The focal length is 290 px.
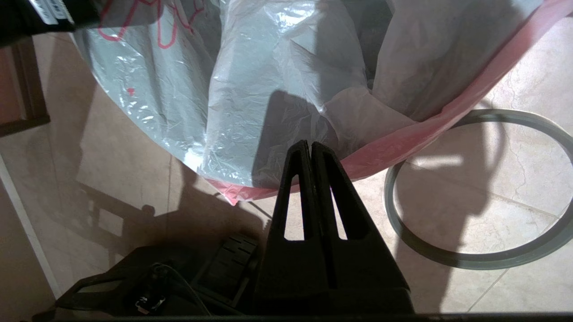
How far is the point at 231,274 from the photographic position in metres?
0.476

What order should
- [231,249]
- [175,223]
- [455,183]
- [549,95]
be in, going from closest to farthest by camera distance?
[549,95], [455,183], [231,249], [175,223]

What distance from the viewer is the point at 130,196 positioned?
64.0cm

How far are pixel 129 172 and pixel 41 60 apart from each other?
265mm

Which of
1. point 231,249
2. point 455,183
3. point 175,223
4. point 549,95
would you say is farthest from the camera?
point 175,223

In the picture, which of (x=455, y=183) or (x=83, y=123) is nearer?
(x=455, y=183)

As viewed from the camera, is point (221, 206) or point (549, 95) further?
point (221, 206)

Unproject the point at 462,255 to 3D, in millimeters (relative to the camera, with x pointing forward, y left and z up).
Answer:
(462, -286, -144)

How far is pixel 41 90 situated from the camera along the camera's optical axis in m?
0.578

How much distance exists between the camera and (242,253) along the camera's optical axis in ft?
1.641

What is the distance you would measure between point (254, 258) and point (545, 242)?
456 mm

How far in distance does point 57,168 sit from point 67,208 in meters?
0.121

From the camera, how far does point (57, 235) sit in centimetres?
80.3

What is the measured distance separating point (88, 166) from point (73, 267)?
417 millimetres

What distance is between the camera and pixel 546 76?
331 mm

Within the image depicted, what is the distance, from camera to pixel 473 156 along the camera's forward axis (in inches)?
15.50

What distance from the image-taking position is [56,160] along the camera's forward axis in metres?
0.662

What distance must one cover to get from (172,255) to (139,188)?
0.160 meters

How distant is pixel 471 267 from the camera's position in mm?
466

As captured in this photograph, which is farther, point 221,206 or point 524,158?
point 221,206

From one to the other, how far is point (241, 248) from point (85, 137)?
0.413 metres

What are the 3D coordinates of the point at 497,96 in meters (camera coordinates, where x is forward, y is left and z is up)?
(0.355, -0.266, 0.088)

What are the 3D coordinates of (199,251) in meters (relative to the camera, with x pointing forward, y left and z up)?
(0.621, 0.186, -0.184)
